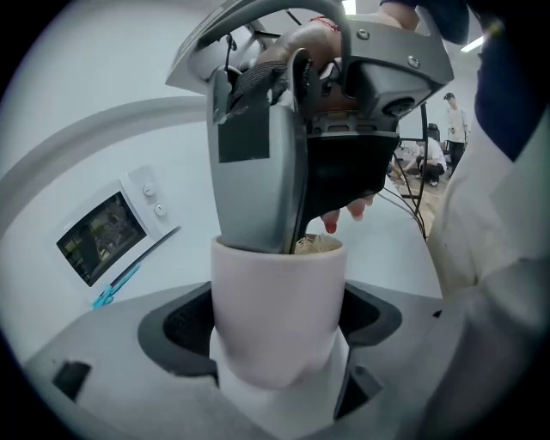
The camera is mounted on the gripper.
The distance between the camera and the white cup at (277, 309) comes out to 0.046 m.
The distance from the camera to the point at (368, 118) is 0.061 m.
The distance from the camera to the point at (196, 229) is 0.373 m.
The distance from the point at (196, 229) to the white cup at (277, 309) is 0.410 m.
